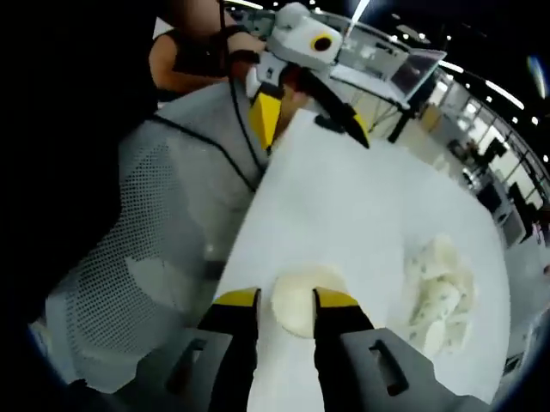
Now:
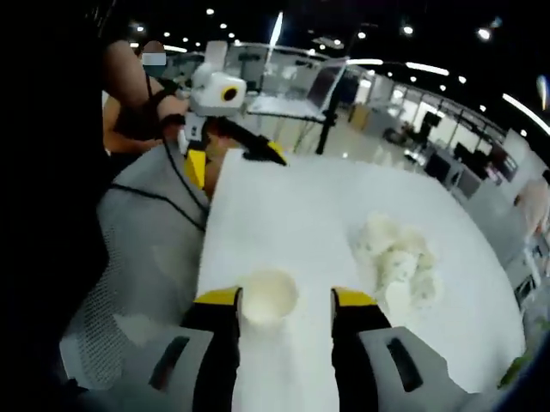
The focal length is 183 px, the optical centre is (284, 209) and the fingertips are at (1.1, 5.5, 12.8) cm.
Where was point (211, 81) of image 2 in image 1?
[302, 23]
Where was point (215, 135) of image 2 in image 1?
[291, 87]
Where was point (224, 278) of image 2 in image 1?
[263, 259]
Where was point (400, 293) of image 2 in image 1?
[437, 333]
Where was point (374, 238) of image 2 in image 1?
[433, 261]
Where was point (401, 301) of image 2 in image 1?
[435, 343]
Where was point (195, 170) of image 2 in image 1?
[263, 118]
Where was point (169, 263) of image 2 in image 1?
[205, 214]
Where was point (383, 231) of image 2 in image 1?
[444, 257]
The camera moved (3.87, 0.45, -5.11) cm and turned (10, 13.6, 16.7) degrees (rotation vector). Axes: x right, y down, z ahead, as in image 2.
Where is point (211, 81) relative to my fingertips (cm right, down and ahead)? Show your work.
Same point in image 1: (302, 23)
Lens distortion: too large to triangulate
Estimated depth ~ 18.3 cm
Right of the camera ~ -9.6 cm
Down from the camera ~ -16.9 cm
From the fingertips = (right, down, depth) - fingertips = (-9.6, -16.9, 18.3) - (1.1, 5.5, 12.8) = (-10.7, -22.4, 5.5) cm
If I closed now, would that point be between the fingertips? no
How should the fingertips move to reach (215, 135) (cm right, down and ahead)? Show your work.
Same point in image 1: (291, 87)
Lens distortion: too large to triangulate
Estimated depth ~ 27.4 cm
Right of the camera ~ -11.7 cm
Down from the camera ~ -12.5 cm
From the fingertips = (right, down, depth) - fingertips = (-11.7, -12.5, 27.4) - (1.1, 5.5, 12.8) = (-12.8, -18.0, 14.6) cm
If I closed now, would that point be between the fingertips? no
